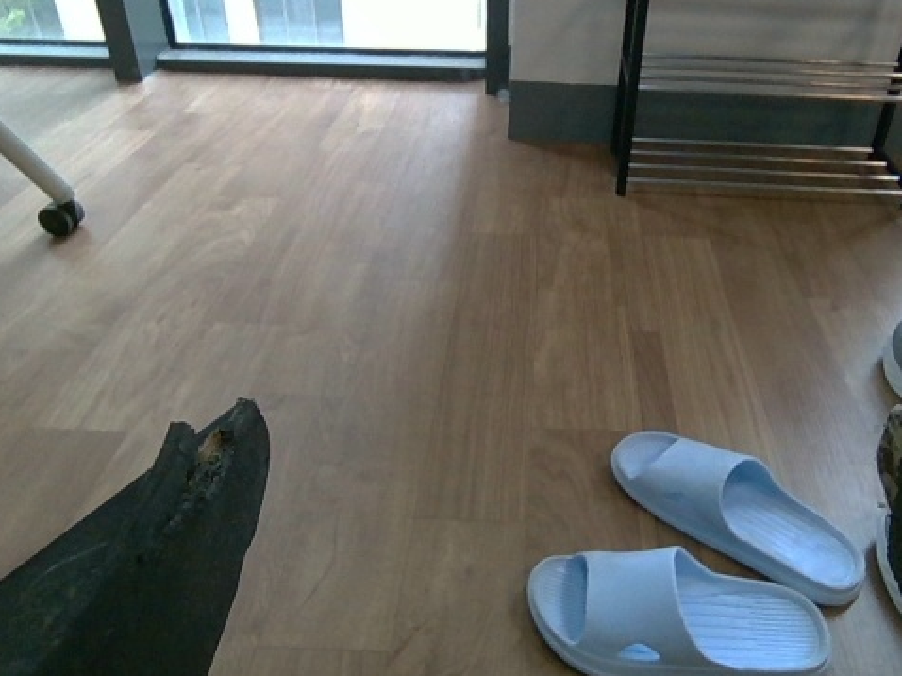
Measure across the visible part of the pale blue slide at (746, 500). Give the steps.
True size ~ 8.8 cm
Opposite edges: (721, 550), (764, 466)
Apparent size = sqrt((764 - 721)**2 + (550 - 466)**2) = 94 px
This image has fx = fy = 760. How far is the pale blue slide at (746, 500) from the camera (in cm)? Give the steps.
Distance = focal length * true size / apparent size = 760 * 8.8 / 94 = 71.1 cm
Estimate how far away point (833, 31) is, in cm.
135.0
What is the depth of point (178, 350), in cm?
91.1
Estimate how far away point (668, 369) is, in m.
0.885
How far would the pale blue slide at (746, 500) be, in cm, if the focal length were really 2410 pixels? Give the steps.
Distance = focal length * true size / apparent size = 2410 * 8.8 / 94 = 225.6 cm
